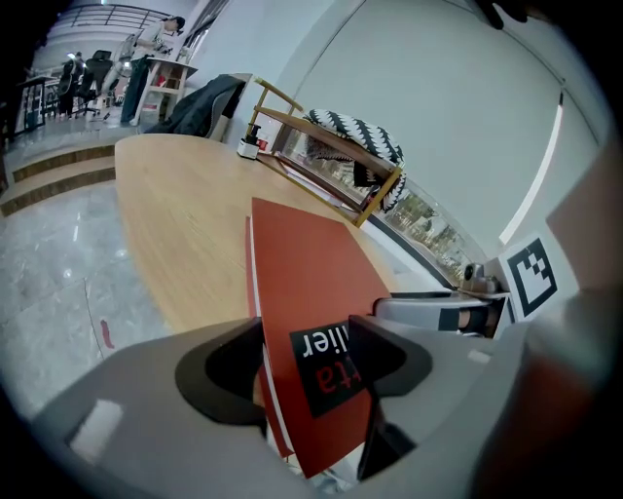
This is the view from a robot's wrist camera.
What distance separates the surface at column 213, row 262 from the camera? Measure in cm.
14.0
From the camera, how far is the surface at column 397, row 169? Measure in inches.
15.2
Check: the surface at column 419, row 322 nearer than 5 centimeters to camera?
no
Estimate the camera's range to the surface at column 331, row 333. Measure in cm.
9.6
